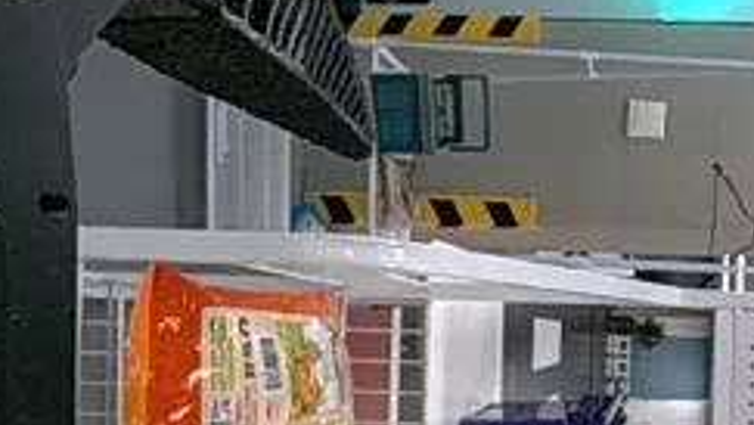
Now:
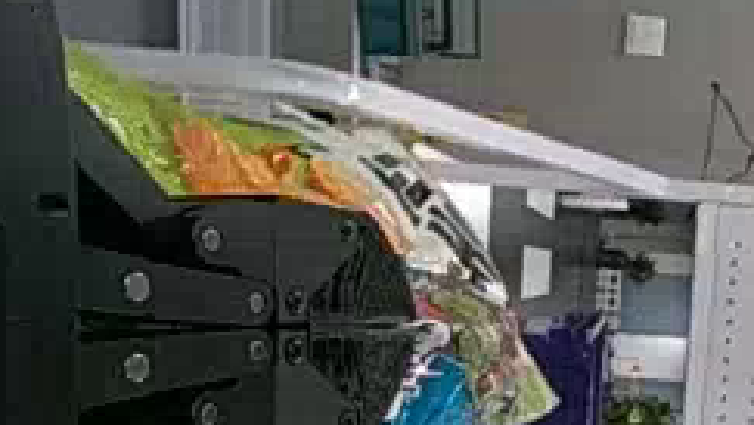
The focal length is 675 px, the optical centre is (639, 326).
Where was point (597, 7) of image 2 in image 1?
[600, 97]
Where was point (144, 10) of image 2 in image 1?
[175, 124]
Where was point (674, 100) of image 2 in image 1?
[678, 180]
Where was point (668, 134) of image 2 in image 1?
[674, 212]
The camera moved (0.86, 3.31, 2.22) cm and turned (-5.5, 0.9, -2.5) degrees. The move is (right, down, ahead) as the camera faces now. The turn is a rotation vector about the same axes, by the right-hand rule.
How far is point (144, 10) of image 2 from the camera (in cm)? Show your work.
In image 1: (175, 124)
Lens distortion: too large to triangulate
Depth ≈ 168.8 cm
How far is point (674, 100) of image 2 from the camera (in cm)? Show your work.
In image 1: (678, 180)
Lens distortion: small
Corrected for the turn = (678, 180) rotated by (5.5, -0.9, 2.5) degrees = (676, 112)
Shift in y = 112 - 100 = 12 px
Pixels from centre = 112 - 326 = -214 px
Depth = (focal length * move down - pixels from centre * move ahead) / shift = (675 * 3.31 - (-214) * 2.22) / 12 = (2234.25 - (-475.08)) / 12 = 2709.33 / 12 = 225.8 cm
